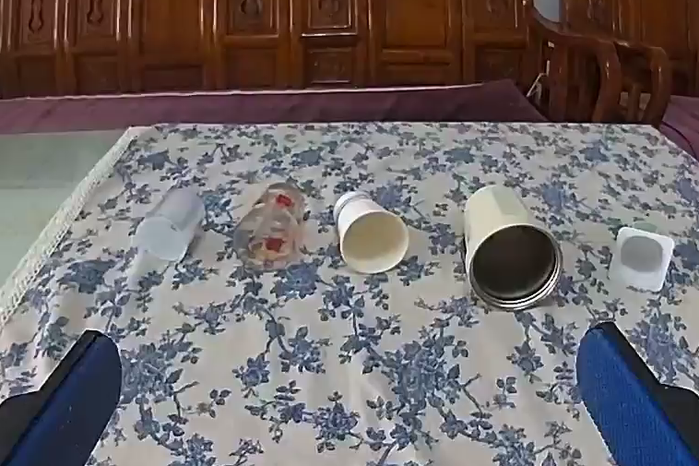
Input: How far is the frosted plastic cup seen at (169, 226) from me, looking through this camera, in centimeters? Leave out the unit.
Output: 58.7
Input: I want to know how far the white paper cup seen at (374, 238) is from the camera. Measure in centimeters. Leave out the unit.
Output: 57.7
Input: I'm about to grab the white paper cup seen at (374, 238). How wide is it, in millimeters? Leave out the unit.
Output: 68
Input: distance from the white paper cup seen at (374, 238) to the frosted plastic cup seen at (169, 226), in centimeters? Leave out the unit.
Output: 22.0
